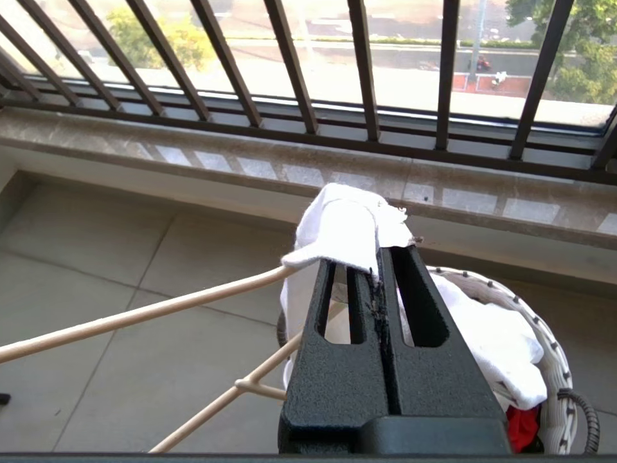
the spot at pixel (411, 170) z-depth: 81 centimeters
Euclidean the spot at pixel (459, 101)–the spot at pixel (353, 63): 20 centimeters
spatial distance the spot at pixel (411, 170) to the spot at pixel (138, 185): 79 centimeters
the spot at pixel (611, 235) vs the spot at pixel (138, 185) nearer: The spot at pixel (611, 235)
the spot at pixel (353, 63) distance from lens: 73 centimeters
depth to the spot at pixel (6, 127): 122 centimeters
